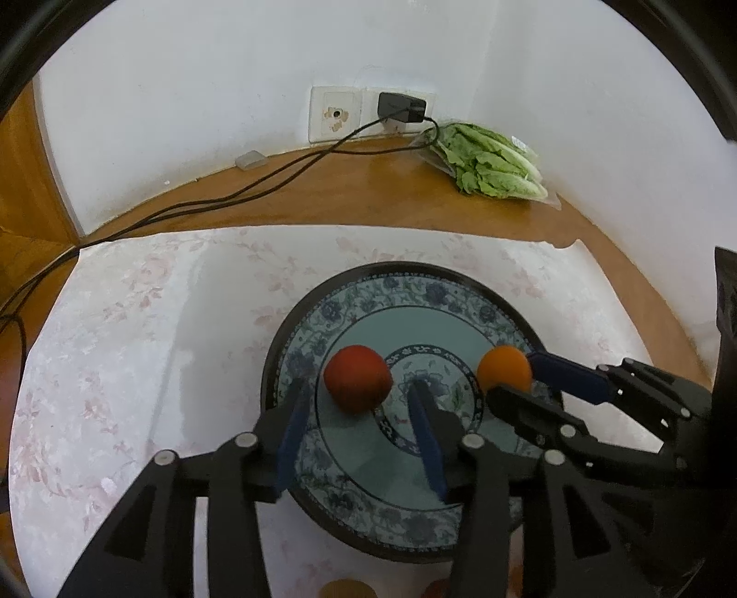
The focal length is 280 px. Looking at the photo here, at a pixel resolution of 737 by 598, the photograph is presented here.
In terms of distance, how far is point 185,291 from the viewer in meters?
0.175

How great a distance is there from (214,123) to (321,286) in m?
0.267

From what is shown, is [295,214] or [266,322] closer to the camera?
[266,322]

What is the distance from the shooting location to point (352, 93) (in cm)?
32.0

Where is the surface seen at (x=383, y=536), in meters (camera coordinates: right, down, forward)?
(0.012, 0.096, 0.094)

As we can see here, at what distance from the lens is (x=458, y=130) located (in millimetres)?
325

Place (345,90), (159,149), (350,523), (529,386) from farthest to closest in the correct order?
1. (345,90)
2. (159,149)
3. (529,386)
4. (350,523)

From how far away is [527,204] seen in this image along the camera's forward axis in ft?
1.165

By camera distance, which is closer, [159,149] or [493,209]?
[159,149]

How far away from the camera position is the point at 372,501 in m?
0.109

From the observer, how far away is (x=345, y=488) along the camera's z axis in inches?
4.35

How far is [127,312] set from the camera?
0.155 metres

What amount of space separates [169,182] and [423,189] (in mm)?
311

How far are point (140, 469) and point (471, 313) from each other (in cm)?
22.6

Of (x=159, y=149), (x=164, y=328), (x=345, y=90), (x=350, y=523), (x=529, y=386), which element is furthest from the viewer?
(x=345, y=90)

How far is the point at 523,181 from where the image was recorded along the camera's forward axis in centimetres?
31.9

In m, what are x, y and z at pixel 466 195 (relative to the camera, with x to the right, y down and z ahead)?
(0.144, -0.156, 0.325)

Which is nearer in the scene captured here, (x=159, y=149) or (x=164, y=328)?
(x=164, y=328)

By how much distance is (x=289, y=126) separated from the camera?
1.023 feet

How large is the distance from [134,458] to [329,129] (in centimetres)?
43.1

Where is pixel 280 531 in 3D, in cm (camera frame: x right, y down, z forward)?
(-3.5, 10.1, 9.9)

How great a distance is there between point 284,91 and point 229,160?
0.115 metres

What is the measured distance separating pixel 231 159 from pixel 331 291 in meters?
0.267
